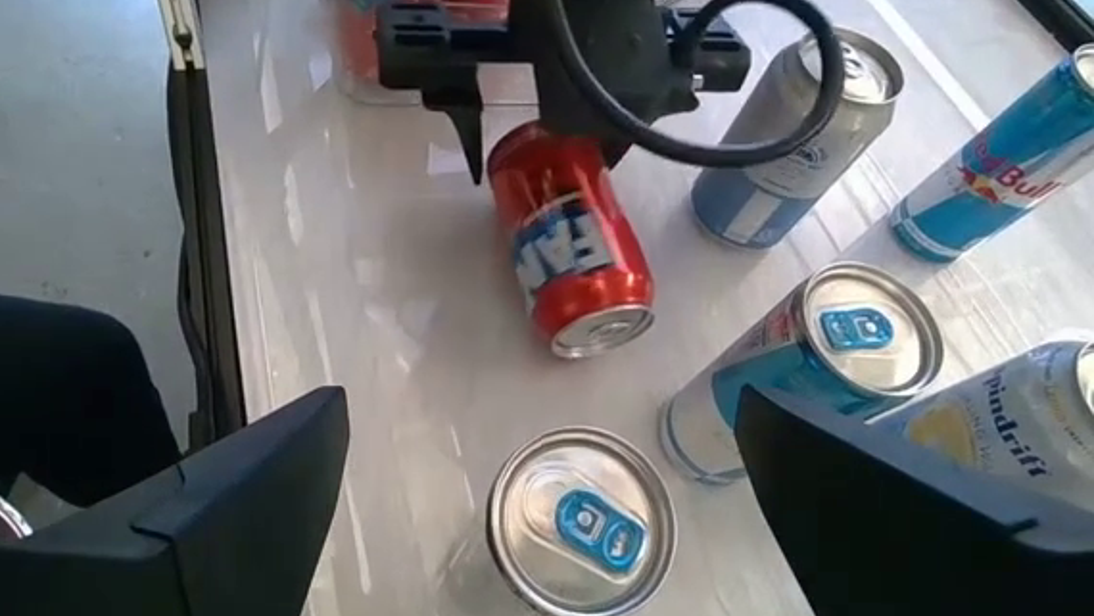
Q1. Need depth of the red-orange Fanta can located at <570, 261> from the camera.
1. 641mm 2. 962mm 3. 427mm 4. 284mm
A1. 4

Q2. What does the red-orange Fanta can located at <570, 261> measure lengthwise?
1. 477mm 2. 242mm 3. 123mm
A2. 3

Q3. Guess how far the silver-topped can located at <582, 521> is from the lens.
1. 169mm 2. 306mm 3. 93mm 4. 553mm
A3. 1

